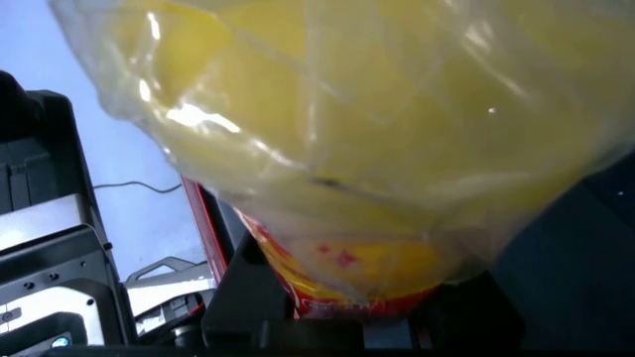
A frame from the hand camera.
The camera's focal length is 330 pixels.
Of the spot at pixel 128,236 and the spot at pixel 26,172, the more remote from the camera is the spot at pixel 128,236.
Looking through the camera, the spot at pixel 596,198 is about 27.5 cm away.
Looking at the spot at pixel 591,208 and the spot at pixel 152,239, what sits nearer the lens is the spot at pixel 591,208.
Seen from the camera, of the spot at pixel 609,315 and the spot at pixel 52,228 the further one is the spot at pixel 52,228.
